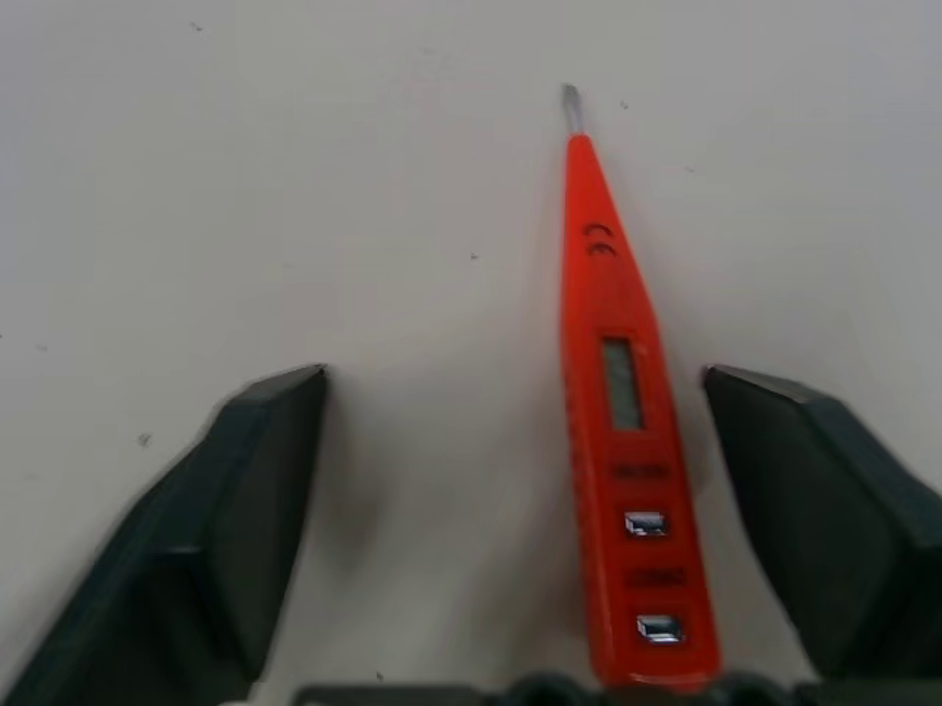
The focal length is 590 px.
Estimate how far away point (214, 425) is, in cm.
7.3
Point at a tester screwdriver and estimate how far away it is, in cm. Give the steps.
Location: (621, 425)
Opposite edges: (565, 394), (667, 382)
Size in the image = sqrt((667 - 565)^2 + (394 - 382)^2) = 103 px
Real size: about 1.7 cm
Distance = focal length * real size / size in the image = 590 * 1.7 / 103 = 9.7 cm
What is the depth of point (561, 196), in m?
0.12
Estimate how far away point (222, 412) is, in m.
0.08
